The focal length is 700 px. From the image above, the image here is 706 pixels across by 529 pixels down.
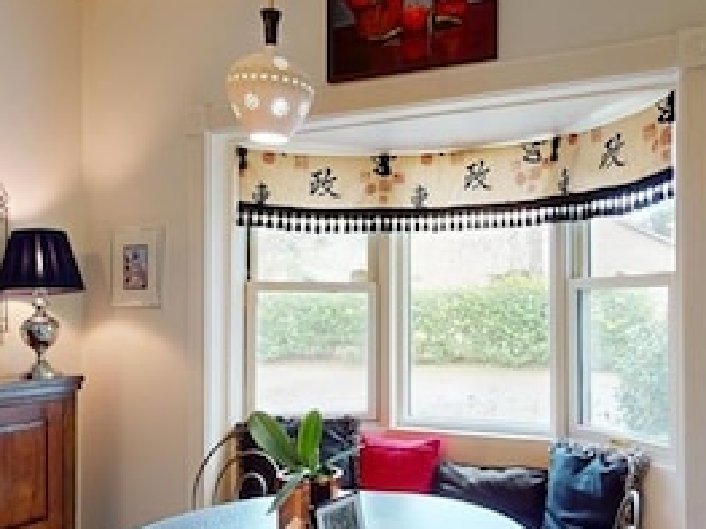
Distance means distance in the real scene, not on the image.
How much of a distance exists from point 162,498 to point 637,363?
6.31ft

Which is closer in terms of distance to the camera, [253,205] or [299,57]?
[299,57]

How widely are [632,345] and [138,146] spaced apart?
2135mm

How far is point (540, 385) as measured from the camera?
9.20 ft

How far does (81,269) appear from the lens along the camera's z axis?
3.18 metres

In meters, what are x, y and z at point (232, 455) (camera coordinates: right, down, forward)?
(-0.46, 0.77, 2.90)

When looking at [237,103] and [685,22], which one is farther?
[685,22]

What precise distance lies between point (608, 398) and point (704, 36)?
1350mm

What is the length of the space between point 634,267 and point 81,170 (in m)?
2.33

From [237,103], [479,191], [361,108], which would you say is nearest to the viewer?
[237,103]

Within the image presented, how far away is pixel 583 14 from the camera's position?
6.88ft

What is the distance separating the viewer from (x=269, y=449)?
1.74 meters

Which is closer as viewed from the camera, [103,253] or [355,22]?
[355,22]

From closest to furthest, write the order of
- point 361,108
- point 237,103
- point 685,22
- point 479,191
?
point 237,103, point 685,22, point 361,108, point 479,191

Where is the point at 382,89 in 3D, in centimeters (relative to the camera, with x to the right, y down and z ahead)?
(12, -60, 247)

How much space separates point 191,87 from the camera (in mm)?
2944

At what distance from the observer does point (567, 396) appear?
8.80ft

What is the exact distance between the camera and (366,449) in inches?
115

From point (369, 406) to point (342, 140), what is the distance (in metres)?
1.17

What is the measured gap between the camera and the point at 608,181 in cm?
250

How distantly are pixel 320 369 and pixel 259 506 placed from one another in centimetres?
116

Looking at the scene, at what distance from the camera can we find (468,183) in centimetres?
299

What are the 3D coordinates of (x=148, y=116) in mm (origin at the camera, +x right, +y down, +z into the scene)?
(-798, -594, 3062)
